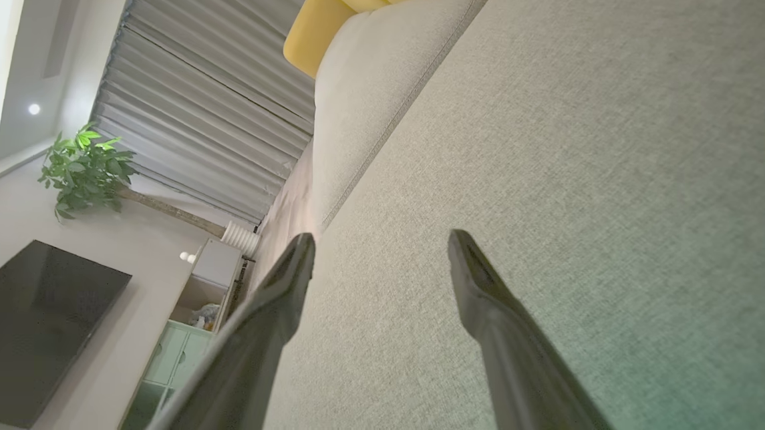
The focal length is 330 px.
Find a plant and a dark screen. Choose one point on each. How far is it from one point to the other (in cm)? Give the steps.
Plant: pixel (85, 170), depth ≈ 276.7 cm
Dark screen: pixel (23, 330), depth ≈ 189.1 cm
Offset across the image ≈ 114.3 cm
Depth offset = 276.7 − 189.1 = 87.6 cm
Distance = √(offset across the image² + depth offset²) = √(114.3² + 87.6²) = 144.0 cm
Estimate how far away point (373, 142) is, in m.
0.61
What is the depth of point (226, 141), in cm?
370.8
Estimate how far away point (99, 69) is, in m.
3.12
